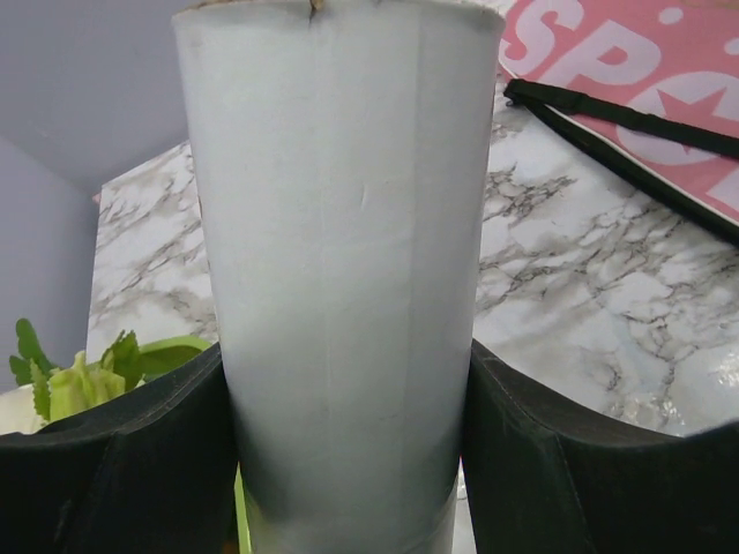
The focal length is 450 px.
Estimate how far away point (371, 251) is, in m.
0.08
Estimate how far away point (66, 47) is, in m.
0.51
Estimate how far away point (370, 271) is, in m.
0.08
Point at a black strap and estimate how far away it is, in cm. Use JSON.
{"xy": [570, 103], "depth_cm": 40.7}
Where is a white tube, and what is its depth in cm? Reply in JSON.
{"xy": [340, 124], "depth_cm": 7.0}
